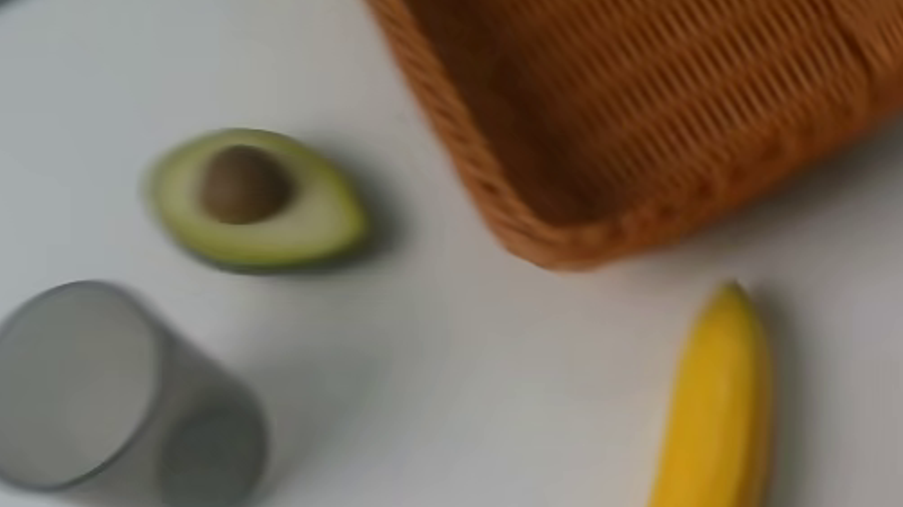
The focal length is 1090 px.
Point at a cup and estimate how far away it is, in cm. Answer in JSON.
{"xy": [98, 410], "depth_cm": 38.4}
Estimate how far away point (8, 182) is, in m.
0.553
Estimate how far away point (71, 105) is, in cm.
56.6
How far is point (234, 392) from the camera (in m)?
0.423
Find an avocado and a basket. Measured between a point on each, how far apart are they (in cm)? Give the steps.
Avocado: at (249, 200), depth ≈ 45.5 cm
Basket: at (625, 65), depth ≈ 48.5 cm
Difference in the image plane ≈ 17.1 cm
Depth difference = 48.5 - 45.5 = 3.0 cm
Distance = sqrt(difference in the image plane^2 + depth difference^2) = sqrt(17.1^2 + 3.0^2) = 17.4 cm
